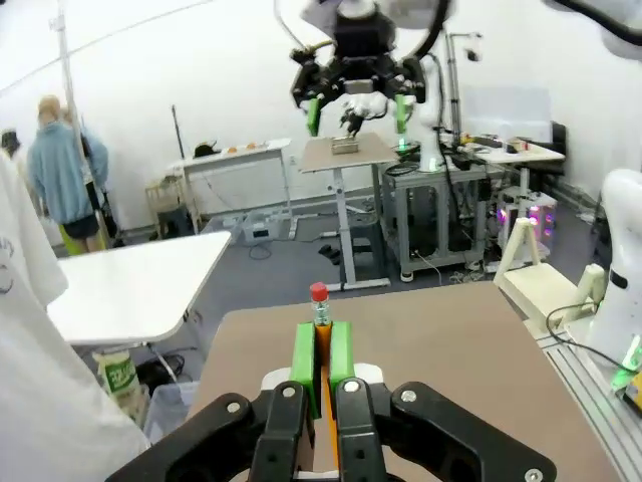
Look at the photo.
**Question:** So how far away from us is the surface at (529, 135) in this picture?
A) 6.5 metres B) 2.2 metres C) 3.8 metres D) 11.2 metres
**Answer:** B)

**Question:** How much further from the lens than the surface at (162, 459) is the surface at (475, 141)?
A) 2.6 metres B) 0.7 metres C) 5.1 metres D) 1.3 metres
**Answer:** A)

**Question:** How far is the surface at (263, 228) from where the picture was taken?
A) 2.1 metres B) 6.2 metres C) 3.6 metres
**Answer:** C)

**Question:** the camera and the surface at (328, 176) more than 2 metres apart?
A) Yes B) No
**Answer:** A)

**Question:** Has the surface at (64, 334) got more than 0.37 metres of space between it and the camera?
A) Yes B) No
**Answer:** A)

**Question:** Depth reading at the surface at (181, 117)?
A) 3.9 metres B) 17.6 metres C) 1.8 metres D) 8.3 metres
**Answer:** A)

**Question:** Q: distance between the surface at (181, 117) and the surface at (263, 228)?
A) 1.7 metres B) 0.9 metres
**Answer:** A)

